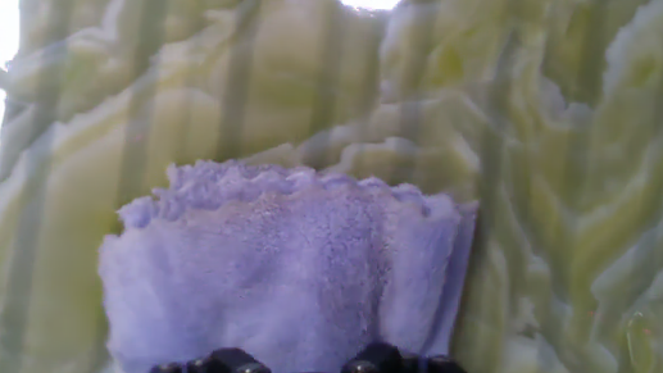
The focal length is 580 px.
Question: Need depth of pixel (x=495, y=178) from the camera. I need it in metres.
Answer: 0.269 metres

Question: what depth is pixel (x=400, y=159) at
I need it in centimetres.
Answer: 26.5 centimetres

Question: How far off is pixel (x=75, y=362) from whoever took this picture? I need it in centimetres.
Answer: 25.1 centimetres

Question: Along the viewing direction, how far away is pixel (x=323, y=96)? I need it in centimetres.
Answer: 26.3 centimetres

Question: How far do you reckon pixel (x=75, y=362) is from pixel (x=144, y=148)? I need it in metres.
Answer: 0.098 metres

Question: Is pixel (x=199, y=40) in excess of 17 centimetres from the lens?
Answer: yes

